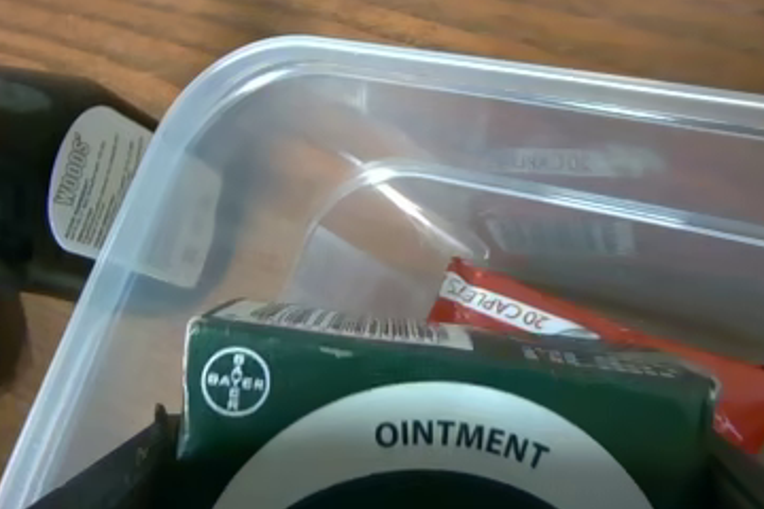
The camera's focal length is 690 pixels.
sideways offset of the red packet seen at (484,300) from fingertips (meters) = 0.010 right
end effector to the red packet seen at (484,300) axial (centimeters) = 4.7
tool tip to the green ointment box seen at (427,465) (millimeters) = 21
